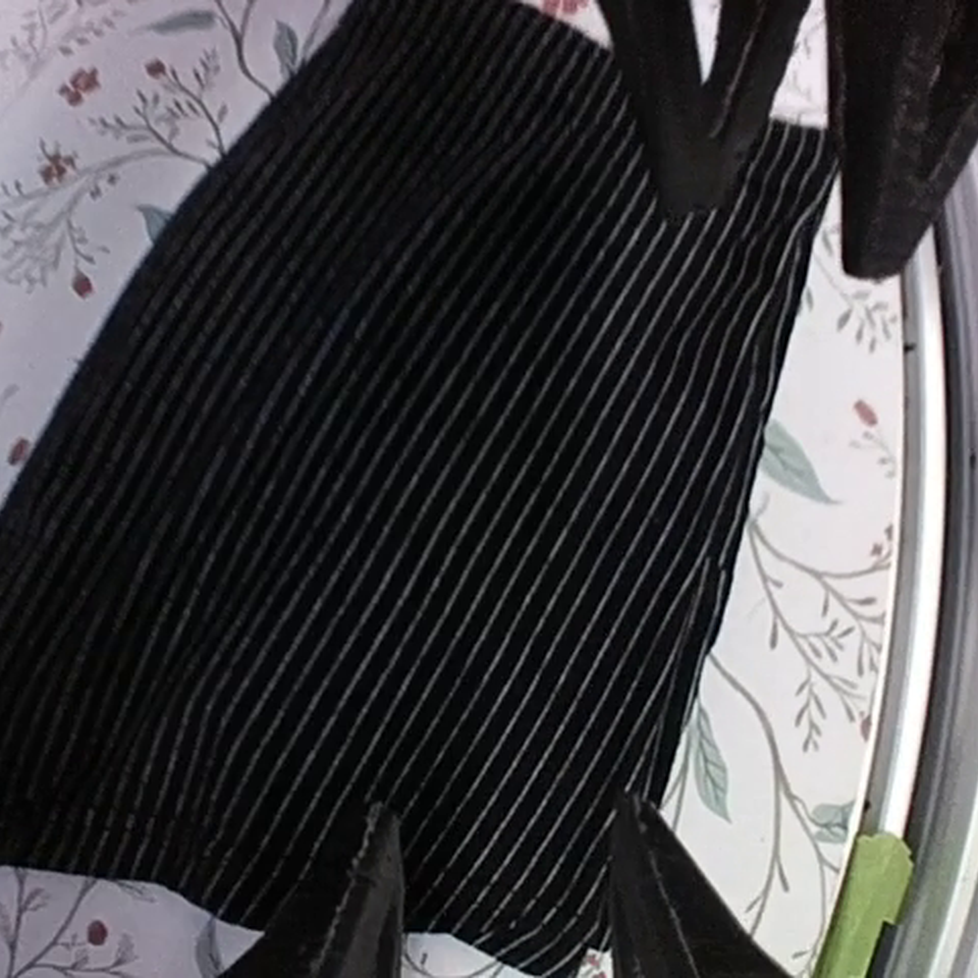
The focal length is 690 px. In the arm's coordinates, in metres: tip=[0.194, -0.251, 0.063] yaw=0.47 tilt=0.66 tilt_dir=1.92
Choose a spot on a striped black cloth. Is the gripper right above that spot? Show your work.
Striped black cloth: at (371, 518)
Where the gripper would land: (485, 764)
Error right in the picture ≈ -0.025 m
Error up in the picture ≈ 0.054 m
Picture right, in the arm's axes = (cos(yaw), sin(yaw)) = (cos(0.47), sin(0.47)) = (0.892, 0.453)
Picture up, in the arm's axes = (-sin(yaw), cos(yaw)) = (-0.453, 0.892)
Move = error right × picture right + error up × picture up = -0.025 × (0.892, 0.453) + 0.054 × (-0.453, 0.892) = (-0.047, 0.037) m
Target = tip + move = (0.194, -0.251) + (-0.047, 0.037) = (0.147, -0.214) m
Length of the move = √((-0.047)² + 0.037²) = 0.060 m
Lined up (within 0.02 m)? 0.060 ≥ 0.02, so no
